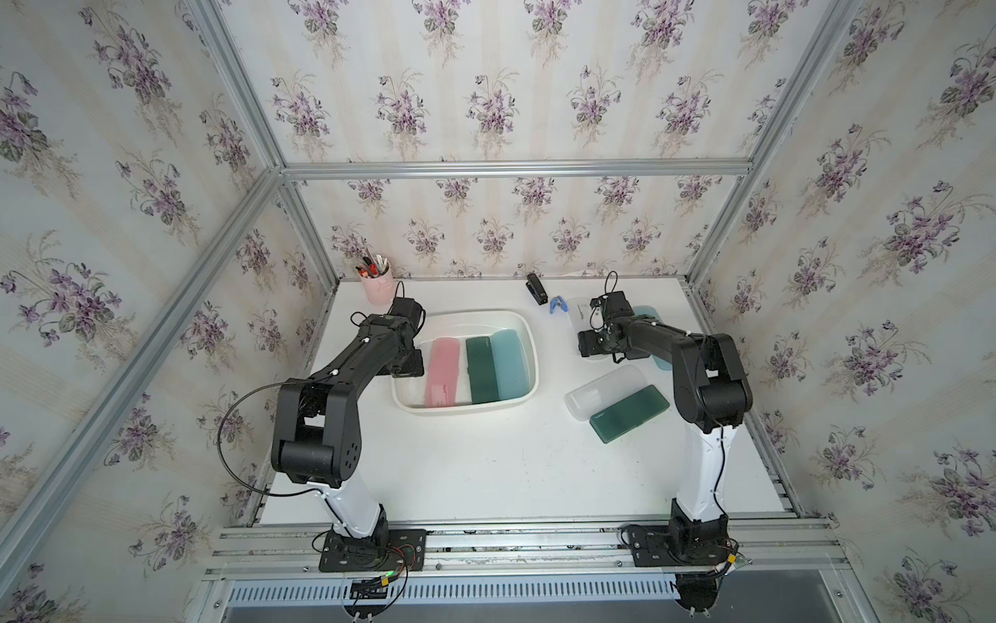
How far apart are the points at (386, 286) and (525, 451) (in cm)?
60.1
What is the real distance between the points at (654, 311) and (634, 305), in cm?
6.2
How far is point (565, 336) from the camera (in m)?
1.097
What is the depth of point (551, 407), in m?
0.937
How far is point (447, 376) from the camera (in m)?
0.993
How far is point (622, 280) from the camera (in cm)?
125.7
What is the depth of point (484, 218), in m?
1.111
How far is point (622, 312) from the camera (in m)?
0.862
